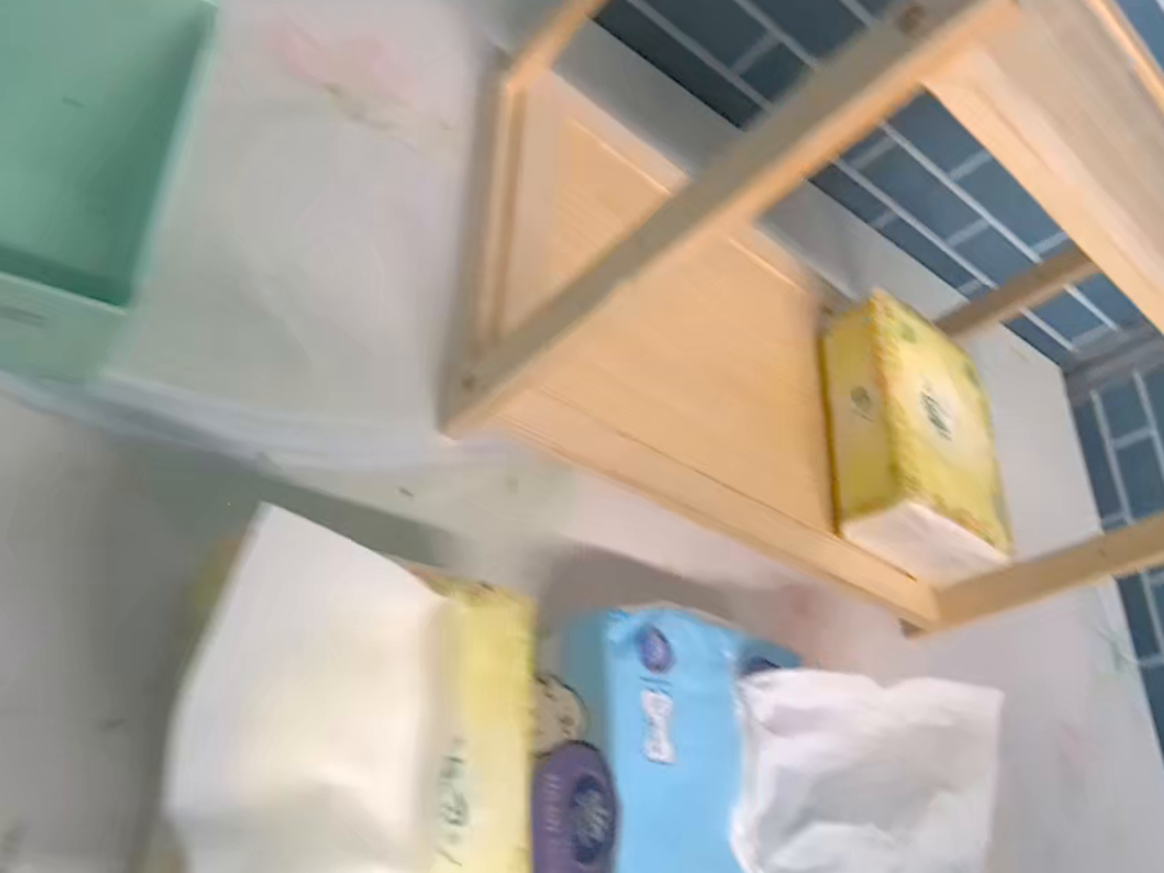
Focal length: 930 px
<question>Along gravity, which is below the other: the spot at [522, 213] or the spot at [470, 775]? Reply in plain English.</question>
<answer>The spot at [522, 213] is lower.</answer>
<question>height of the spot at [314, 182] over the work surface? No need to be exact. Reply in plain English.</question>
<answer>It's 0 cm up.</answer>
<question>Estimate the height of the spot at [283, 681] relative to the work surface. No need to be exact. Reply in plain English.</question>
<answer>Its height is 5 cm.</answer>
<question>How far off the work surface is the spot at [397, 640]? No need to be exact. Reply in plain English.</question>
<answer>Its height is 5 cm.</answer>
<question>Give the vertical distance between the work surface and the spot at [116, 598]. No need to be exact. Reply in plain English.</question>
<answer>Its height is 0 cm.</answer>
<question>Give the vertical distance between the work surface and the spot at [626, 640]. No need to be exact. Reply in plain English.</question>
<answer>Its height is 5 cm.</answer>
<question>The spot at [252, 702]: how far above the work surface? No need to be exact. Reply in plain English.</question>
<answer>Its height is 5 cm.</answer>
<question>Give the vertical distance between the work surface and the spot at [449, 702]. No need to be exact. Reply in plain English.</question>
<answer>Its height is 5 cm.</answer>
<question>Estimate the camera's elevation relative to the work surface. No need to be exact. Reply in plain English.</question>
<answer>The camera is at 28 cm.</answer>
